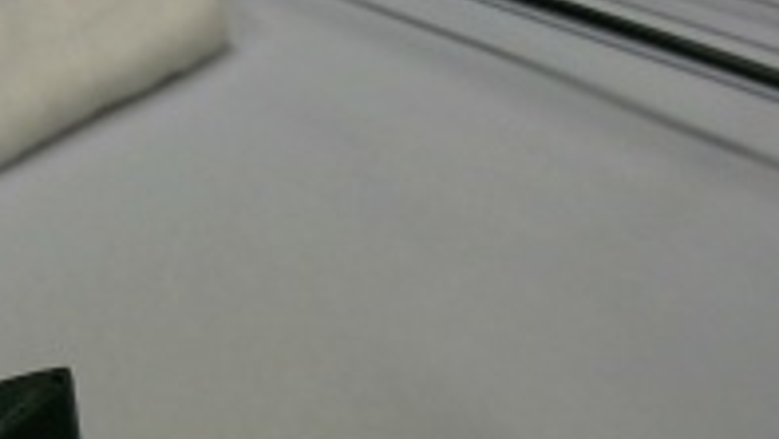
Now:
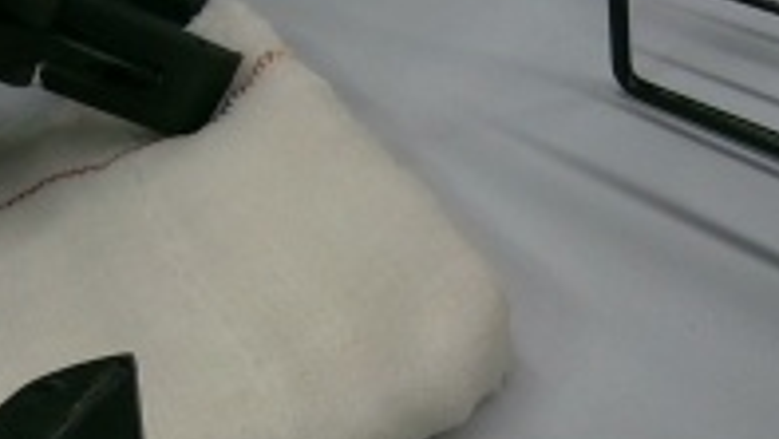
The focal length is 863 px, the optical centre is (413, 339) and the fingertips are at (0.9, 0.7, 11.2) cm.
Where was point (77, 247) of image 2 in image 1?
[5, 10]
